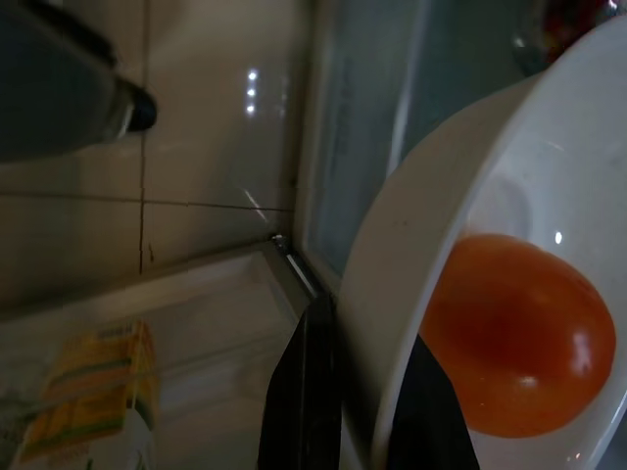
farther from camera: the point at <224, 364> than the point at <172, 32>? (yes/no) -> no
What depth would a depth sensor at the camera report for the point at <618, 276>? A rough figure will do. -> 162 mm
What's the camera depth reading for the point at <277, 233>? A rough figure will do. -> 746 mm
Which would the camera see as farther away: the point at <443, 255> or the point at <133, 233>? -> the point at <133, 233>
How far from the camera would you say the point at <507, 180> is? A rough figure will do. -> 149 mm
